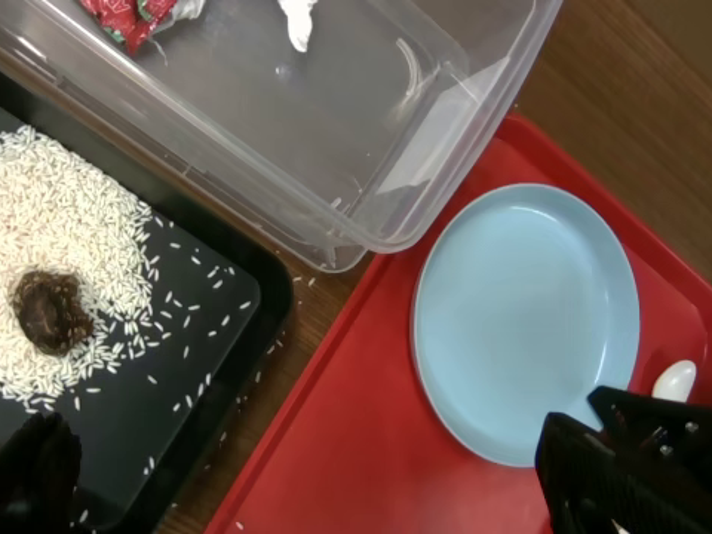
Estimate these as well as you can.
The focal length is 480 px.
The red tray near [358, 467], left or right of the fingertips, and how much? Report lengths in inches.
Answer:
Looks like 1.2 inches right.
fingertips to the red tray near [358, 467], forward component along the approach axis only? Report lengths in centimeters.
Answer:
Still 14.5 centimeters.
